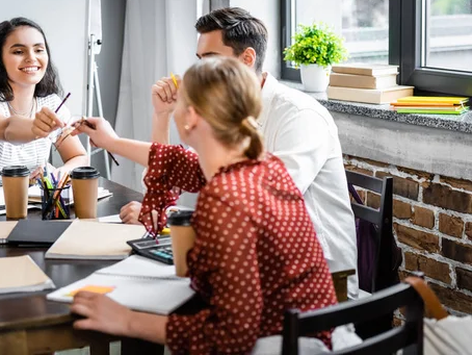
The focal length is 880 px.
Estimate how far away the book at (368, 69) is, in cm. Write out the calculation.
Edges: (331, 69), (398, 70)
Actual size ≈ 23.0 cm
Size in the image = √((398 - 331)² + (70 - 69)²) = 67 px
Depth = focal length × actual size / size in the image = 880 × 23.0 / 67 = 302.1 cm
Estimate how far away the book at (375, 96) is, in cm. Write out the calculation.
Edges: (327, 95), (413, 95)
Actual size ≈ 29.4 cm
Size in the image = 413 - 327 = 86 px
Depth = focal length × actual size / size in the image = 880 × 29.4 / 86 = 300.8 cm
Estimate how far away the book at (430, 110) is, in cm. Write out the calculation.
Edges: (395, 110), (466, 110)
Actual size ≈ 22.1 cm
Size in the image = 466 - 395 = 71 px
Depth = focal length × actual size / size in the image = 880 × 22.1 / 71 = 273.9 cm
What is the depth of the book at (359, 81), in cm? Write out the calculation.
Edges: (329, 80), (397, 81)
Actual size ≈ 23.4 cm
Size in the image = √((397 - 329)² + (81 - 80)²) = 68 px
Depth = focal length × actual size / size in the image = 880 × 23.4 / 68 = 302.8 cm
